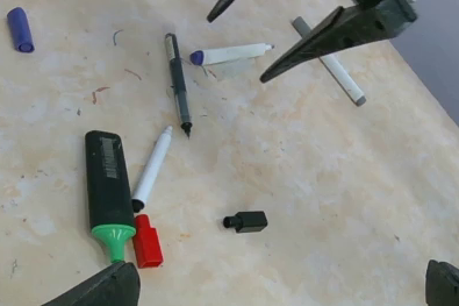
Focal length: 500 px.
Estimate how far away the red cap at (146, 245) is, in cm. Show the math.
Actual size ≈ 3.6 cm
Edges: (140, 214), (151, 267)
Size in the image = √((151 - 140)² + (267 - 214)²) = 54 px
Depth = focal length × actual size / size in the image = 500 × 3.6 / 54 = 33.3 cm
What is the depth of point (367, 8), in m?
0.289
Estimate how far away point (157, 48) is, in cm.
42.3
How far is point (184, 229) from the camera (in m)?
0.349
